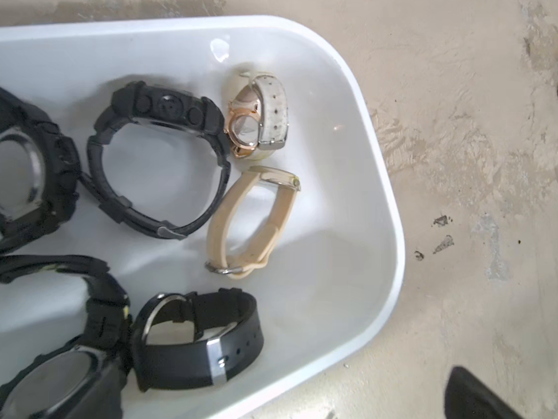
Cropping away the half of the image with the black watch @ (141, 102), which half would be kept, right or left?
right
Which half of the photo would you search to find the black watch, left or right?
left
